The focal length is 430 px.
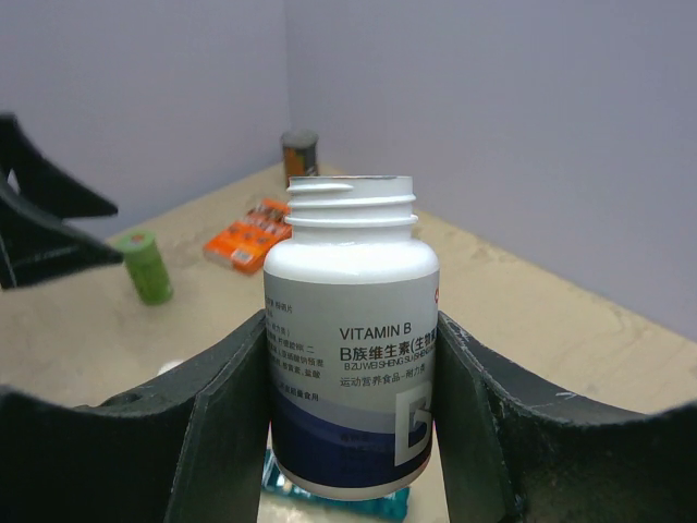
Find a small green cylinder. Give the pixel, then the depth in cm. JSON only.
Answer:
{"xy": [146, 265], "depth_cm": 59.9}

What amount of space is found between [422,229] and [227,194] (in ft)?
1.35

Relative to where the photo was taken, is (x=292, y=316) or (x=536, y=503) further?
(x=292, y=316)

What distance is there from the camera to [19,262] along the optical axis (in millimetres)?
328

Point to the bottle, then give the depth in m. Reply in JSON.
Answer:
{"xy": [351, 372], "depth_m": 0.105}

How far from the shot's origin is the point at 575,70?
0.55m

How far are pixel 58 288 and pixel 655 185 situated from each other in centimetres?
88.2

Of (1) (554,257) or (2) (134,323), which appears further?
(1) (554,257)

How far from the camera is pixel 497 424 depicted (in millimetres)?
78

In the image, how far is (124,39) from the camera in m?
0.68

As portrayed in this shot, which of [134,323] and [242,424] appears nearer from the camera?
[242,424]

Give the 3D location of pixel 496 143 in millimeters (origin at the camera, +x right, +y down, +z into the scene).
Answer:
(221, -198, 678)

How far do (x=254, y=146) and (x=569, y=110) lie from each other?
641 mm

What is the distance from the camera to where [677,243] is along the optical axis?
56.2 centimetres

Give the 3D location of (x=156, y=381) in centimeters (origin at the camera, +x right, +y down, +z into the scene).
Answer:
(-4.0, 2.3, 8.5)

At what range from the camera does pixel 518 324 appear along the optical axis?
62.4cm

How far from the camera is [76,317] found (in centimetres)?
62.6

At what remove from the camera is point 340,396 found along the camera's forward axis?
106 millimetres

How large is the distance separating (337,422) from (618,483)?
0.230 feet
